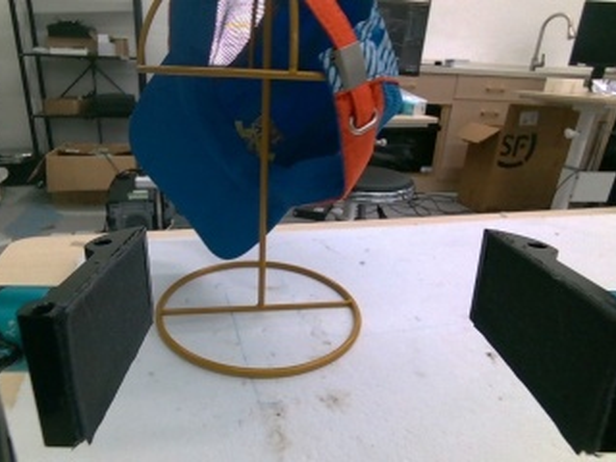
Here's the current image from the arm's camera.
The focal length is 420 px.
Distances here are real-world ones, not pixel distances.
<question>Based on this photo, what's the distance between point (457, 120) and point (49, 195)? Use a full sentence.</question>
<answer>The estimated distance from point (49, 195) to point (457, 120) is 2.76 m.</answer>
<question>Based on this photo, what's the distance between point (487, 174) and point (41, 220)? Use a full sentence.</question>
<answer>The estimated distance from point (41, 220) to point (487, 174) is 2.59 m.</answer>
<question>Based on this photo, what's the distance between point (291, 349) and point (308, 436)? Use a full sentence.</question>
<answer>The estimated distance from point (308, 436) to point (291, 349) is 0.07 m.</answer>
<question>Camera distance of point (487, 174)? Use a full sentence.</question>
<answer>Looking through the camera, point (487, 174) is about 2.63 m away.</answer>
